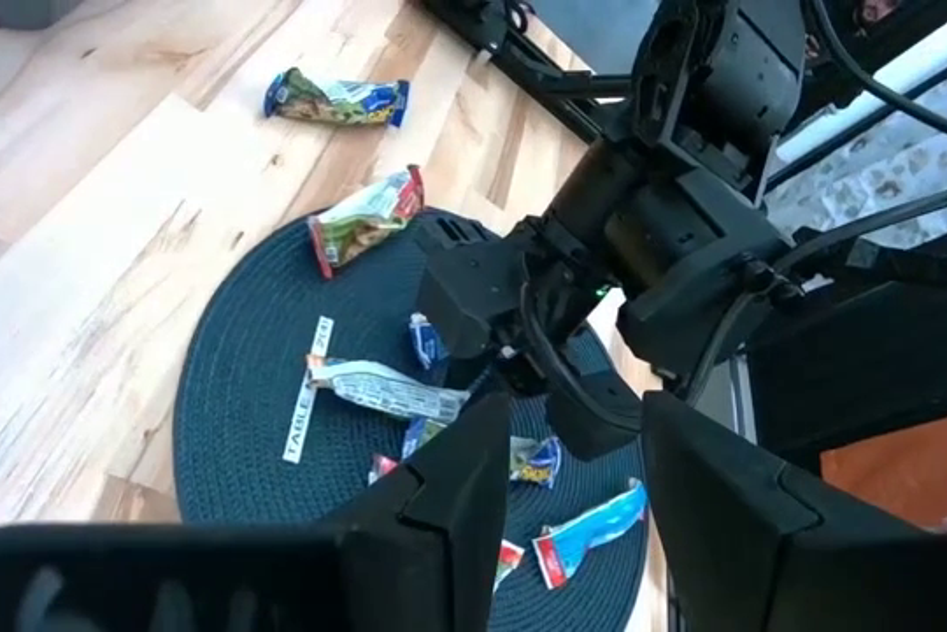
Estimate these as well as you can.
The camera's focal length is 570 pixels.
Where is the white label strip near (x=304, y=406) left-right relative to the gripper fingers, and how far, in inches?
left: 5.7
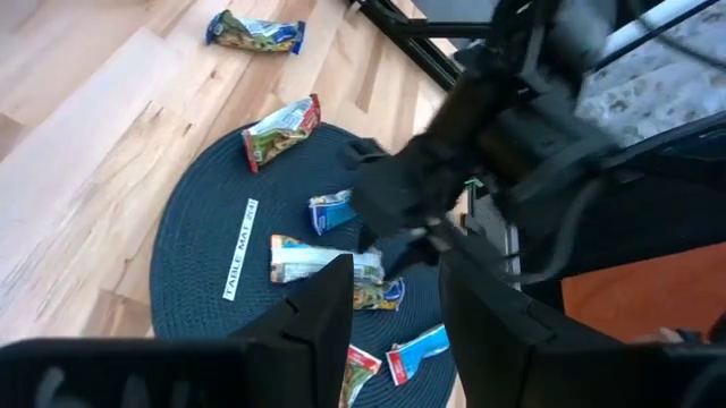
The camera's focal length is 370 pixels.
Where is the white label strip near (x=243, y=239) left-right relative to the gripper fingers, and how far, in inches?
left: 4.8
